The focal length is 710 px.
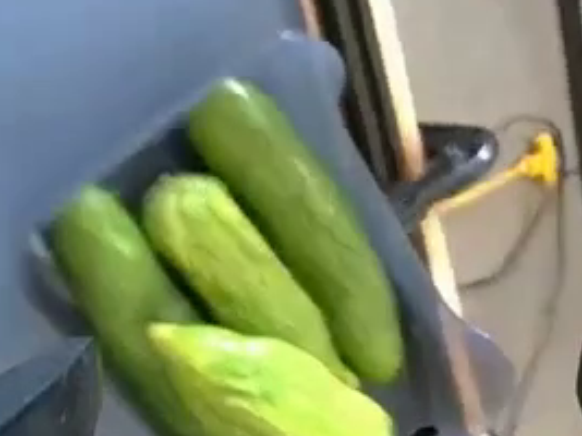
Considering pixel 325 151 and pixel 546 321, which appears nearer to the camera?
pixel 325 151

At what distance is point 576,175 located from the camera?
171.1cm

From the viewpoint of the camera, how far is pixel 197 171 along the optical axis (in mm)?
294

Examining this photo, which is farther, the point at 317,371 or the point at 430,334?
the point at 430,334

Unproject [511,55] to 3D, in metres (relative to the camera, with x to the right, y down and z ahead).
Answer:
(0.481, -0.353, 1.563)

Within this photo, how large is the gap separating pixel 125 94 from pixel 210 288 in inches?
3.93

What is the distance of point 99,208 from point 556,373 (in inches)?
68.46

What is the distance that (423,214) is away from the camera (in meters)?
0.365

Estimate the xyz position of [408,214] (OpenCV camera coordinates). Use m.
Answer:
(0.059, -0.001, 0.358)

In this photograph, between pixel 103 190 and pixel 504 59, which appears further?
pixel 504 59

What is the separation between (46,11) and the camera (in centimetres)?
29.8

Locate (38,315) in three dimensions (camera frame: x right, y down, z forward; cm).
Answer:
(-11.2, 4.3, 31.2)

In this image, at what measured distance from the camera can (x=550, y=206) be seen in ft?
5.516

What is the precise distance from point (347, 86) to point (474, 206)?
4.160 feet

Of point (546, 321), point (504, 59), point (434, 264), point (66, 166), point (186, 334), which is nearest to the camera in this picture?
point (186, 334)

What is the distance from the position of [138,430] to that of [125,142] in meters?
0.139

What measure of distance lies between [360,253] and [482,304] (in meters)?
1.392

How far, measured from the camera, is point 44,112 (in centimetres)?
30.3

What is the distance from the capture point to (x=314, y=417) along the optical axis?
0.280m

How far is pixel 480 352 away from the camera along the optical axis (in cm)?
34.7

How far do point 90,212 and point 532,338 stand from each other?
1632 mm

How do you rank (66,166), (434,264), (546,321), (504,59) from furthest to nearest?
(546,321) > (504,59) > (434,264) > (66,166)

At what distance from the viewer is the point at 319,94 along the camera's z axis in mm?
274
